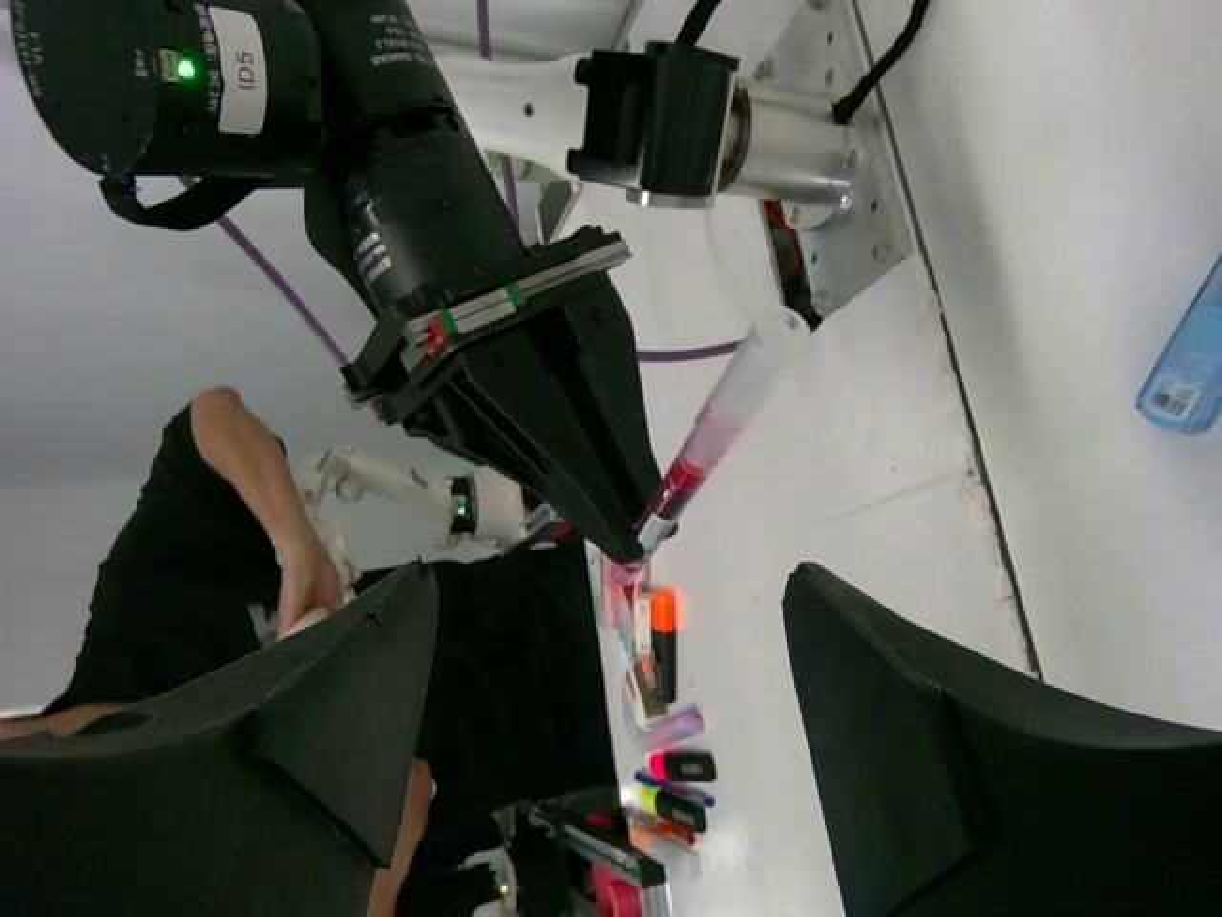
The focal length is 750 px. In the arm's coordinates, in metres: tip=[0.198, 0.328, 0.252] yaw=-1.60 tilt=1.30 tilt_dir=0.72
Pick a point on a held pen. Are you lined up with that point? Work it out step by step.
Held pen: at (716, 430)
Where the gripper would land if it went straight down: right of the image
Gap right in the image ~ -0.006 m
Gap up in the image ~ 0.028 m
Image right, in the arm's axes = (cos(yaw), sin(yaw)) = (cos(-1.60), sin(-1.60)) = (-0.029, -1.000)
Image up, in the arm's axes = (-sin(yaw), cos(yaw)) = (1.000, -0.029)
Move = gap right * image right + gap up * image up = -0.006 * (-0.029, -1.000) + 0.028 * (1.000, -0.029) = (0.028, 0.005) m
Target = tip + move = (0.198, 0.328) + (0.028, 0.005) = (0.226, 0.333) m
Distance to move = sqrt(0.028**2 + 0.005**2) = 0.028 m
Lined up (within 0.02 m)? 0.028 >= 0.02, so no
